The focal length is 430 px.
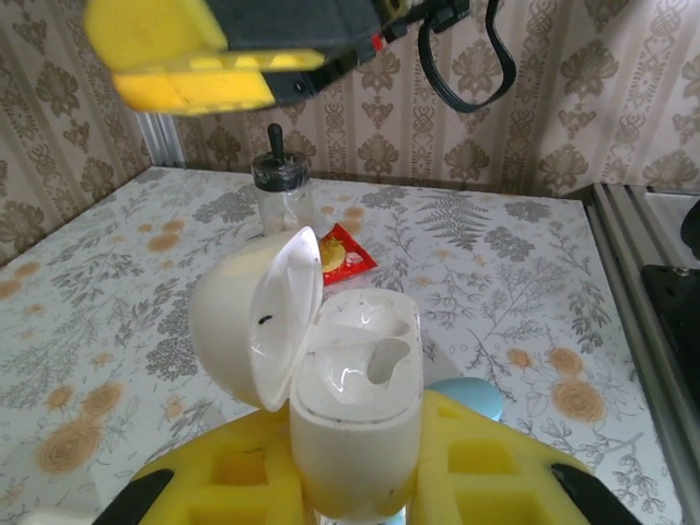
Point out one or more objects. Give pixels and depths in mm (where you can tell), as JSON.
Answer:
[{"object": "clear little bottle", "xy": [281, 188]}, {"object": "white case", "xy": [356, 410], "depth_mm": 58}, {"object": "smooth pale blue case", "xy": [474, 395], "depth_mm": 317}, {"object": "desk", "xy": [108, 284], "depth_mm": 487}]

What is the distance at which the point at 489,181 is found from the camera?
2.202 feet

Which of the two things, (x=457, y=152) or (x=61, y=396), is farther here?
(x=457, y=152)

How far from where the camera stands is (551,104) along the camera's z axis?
1.913ft

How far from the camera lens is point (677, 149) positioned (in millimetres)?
575

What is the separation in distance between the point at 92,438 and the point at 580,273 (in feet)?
1.61

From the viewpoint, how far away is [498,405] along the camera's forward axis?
0.31m

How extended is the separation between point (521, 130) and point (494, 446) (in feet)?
2.06

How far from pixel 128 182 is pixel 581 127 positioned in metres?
0.71

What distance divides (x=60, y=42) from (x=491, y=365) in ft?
2.27

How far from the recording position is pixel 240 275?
6.6cm

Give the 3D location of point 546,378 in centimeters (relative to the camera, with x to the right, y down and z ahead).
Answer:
(16.2, 9.8, 35.7)

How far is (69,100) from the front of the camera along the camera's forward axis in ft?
1.99

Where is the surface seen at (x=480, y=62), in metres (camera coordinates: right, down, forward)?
(0.173, -0.273, 0.576)

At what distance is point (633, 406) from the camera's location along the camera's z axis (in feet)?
1.09

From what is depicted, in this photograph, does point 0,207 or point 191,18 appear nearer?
point 191,18

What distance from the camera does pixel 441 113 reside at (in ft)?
2.07

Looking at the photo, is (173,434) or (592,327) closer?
(173,434)
